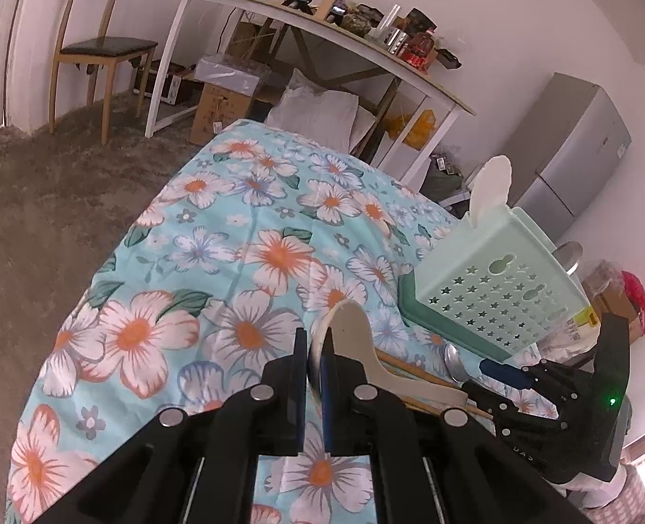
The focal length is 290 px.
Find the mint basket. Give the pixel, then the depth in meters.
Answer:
[492, 277], 0.226 meters

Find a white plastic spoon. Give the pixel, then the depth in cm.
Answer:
(350, 338), 13.2 cm

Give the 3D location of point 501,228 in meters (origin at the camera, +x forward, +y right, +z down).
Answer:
(0.194, 0.139, -0.026)

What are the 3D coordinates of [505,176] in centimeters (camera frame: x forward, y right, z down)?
(22.3, 17.0, -7.9)

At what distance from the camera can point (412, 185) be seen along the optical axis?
1.809 m

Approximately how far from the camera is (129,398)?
0.362ft

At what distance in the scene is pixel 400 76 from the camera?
80.6 centimetres

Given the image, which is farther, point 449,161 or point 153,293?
point 449,161

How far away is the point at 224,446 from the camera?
0.055m

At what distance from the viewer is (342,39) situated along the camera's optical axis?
750 millimetres

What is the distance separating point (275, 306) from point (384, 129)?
1858 millimetres

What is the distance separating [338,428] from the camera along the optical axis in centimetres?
6.9

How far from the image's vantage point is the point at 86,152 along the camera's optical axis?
2.701 feet

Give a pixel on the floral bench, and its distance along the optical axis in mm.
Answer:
(217,248), 205 mm

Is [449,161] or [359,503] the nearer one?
[359,503]

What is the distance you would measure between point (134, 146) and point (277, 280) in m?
1.205

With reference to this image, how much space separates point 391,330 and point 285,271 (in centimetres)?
9.9

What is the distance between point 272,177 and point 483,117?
7.503 ft

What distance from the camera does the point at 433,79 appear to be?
1.720 m

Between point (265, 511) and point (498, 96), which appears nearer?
point (265, 511)
